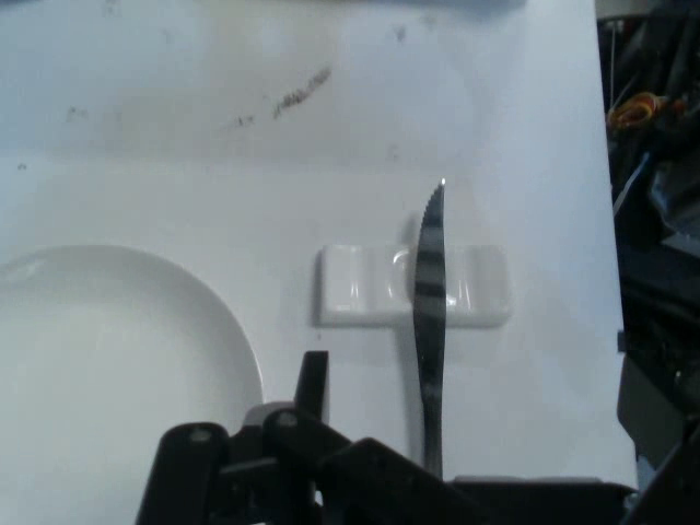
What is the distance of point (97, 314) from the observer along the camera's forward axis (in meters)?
0.35

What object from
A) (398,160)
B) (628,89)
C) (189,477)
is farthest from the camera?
(628,89)

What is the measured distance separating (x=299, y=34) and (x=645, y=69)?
47.6cm

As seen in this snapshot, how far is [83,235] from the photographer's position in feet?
1.21

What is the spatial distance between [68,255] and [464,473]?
232 mm

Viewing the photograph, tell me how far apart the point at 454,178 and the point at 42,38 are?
0.854ft

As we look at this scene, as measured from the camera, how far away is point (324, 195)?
15.12 inches

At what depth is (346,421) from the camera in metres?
0.35

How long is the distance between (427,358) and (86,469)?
180mm

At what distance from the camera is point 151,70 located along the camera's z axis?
1.308ft

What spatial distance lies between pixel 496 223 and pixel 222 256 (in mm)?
158

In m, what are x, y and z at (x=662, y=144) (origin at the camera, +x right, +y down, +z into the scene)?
(0.322, -0.121, 0.691)

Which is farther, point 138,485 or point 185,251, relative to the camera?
point 185,251

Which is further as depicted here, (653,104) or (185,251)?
(653,104)

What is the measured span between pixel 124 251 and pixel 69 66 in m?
0.14

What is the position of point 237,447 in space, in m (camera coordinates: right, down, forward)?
(-0.022, 0.036, 0.128)

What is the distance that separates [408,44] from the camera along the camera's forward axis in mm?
416

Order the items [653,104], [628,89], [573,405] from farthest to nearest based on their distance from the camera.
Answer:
[628,89] > [653,104] > [573,405]

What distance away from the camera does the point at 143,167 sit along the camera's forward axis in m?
0.38

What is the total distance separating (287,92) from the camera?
40.1 centimetres

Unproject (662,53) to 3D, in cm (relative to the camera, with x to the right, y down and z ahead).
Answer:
(33.4, -22.4, 71.5)

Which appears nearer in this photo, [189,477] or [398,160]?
[189,477]

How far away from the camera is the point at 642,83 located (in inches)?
28.54
